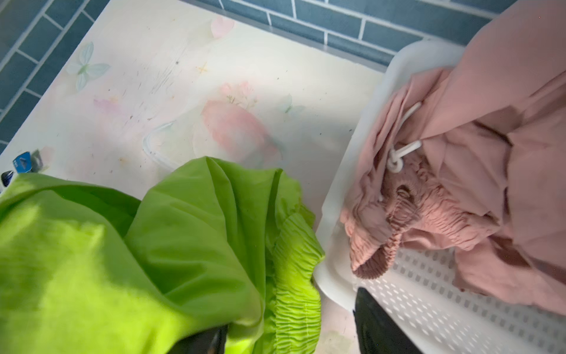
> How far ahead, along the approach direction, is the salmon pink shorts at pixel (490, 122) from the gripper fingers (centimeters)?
about 12.4 cm
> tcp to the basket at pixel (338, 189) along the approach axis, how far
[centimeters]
about 10.6 cm
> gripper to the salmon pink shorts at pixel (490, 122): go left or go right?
right
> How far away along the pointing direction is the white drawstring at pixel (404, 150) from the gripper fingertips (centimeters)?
about 12.8 cm
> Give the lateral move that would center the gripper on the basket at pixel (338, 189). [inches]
right by 2.0 in
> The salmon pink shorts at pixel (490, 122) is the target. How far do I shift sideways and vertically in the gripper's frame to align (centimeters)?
right by 18.8 cm, up by 5.3 cm
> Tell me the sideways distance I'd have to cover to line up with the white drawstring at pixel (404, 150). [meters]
right by 0.117 m
